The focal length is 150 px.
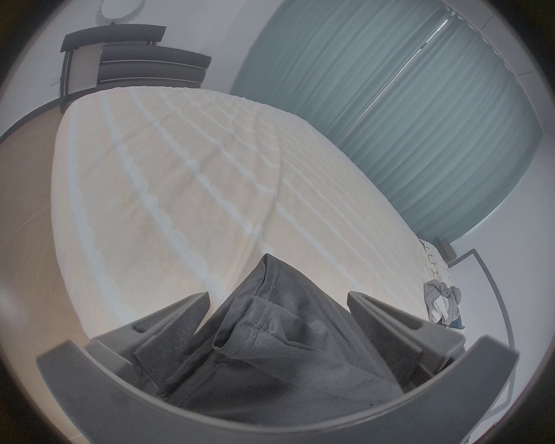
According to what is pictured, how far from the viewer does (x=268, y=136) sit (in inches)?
16.15

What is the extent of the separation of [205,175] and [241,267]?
139 millimetres

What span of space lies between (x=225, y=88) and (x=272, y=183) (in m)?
2.431

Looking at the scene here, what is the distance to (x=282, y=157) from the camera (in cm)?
35.8

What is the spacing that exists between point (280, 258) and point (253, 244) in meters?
0.039

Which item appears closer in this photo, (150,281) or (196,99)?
(150,281)

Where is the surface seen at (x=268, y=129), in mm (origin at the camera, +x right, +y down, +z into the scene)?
(-28, -308, 450)

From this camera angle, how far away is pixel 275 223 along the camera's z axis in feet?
0.705

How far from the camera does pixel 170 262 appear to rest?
0.116 meters

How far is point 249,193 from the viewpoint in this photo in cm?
22.3

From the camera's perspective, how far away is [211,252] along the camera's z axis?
0.143 m

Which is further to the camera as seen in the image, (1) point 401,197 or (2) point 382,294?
(1) point 401,197

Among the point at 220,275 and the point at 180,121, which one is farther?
the point at 180,121

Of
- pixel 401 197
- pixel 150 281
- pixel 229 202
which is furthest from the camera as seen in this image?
pixel 401 197

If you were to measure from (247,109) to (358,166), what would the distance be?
129.2cm

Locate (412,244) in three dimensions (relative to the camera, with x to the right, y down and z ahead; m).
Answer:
(0.828, 0.140, 0.718)

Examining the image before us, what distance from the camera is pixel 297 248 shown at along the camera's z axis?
209mm

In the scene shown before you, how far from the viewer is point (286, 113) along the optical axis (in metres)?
0.871

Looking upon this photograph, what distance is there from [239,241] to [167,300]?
0.310 feet

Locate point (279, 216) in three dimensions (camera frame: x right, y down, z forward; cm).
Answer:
(0.4, -0.9, 22.8)

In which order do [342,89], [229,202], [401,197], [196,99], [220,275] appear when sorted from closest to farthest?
[220,275]
[229,202]
[196,99]
[342,89]
[401,197]

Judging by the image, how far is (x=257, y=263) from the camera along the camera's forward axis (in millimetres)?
161

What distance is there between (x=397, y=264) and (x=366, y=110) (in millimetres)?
1447
